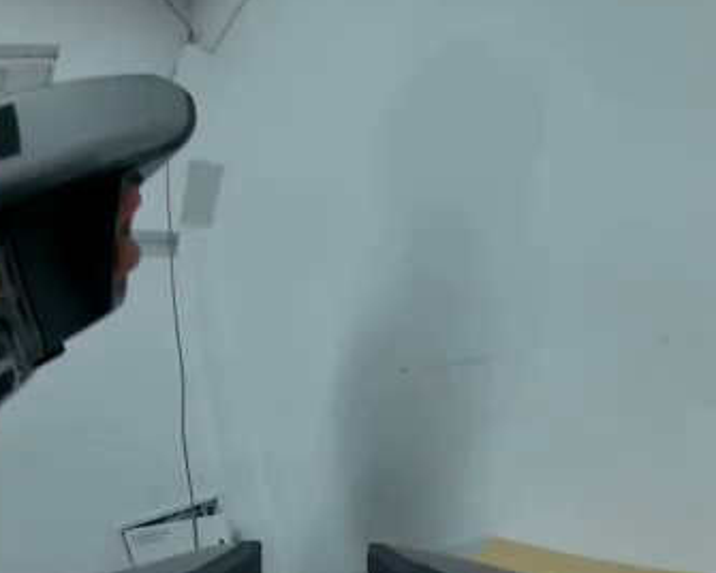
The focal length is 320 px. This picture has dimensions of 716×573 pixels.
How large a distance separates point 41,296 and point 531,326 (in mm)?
438

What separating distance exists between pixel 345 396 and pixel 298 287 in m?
0.250

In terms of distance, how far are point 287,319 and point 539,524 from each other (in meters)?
0.596

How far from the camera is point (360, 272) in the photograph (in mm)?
564

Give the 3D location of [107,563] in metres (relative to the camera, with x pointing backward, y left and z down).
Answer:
(-0.485, 0.660, 0.689)

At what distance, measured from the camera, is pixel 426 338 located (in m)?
0.469

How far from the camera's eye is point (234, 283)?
34.48 inches

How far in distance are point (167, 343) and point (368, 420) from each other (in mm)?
641

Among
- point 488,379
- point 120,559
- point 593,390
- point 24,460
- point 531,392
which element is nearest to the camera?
point 593,390

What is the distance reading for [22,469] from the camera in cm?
45.1

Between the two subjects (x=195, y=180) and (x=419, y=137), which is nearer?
(x=419, y=137)

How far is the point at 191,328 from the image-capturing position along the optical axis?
87.8 cm

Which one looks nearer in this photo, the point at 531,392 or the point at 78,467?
the point at 531,392

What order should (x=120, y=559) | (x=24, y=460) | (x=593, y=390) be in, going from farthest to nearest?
(x=120, y=559), (x=24, y=460), (x=593, y=390)

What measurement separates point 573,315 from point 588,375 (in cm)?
6.8

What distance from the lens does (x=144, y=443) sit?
0.681 meters

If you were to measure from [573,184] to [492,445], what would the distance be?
331 millimetres

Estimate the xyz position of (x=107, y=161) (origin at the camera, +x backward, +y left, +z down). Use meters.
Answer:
(-0.097, 0.085, -0.050)

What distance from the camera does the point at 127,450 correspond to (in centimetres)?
64.6

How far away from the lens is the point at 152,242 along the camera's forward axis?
0.874 m

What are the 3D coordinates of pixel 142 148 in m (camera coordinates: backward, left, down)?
(-0.106, 0.076, -0.055)

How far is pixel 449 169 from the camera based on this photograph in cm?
45.6

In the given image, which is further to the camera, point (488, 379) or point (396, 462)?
point (396, 462)
